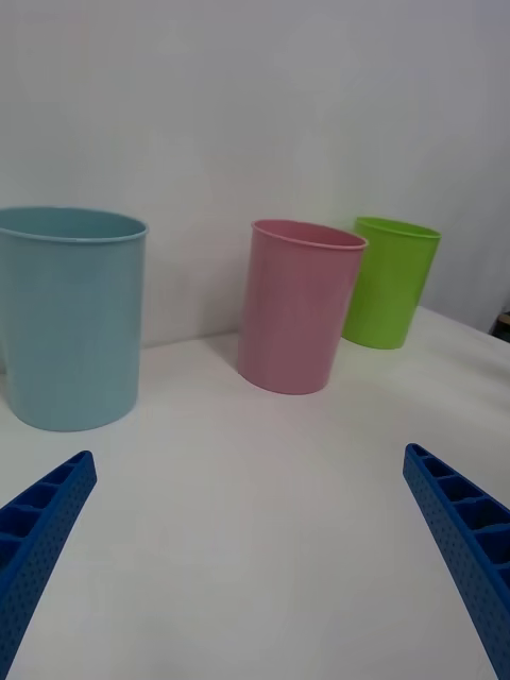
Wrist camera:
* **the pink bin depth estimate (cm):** 51.0
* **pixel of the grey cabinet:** not in view
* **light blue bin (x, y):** 70,318
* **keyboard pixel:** no keyboard in view
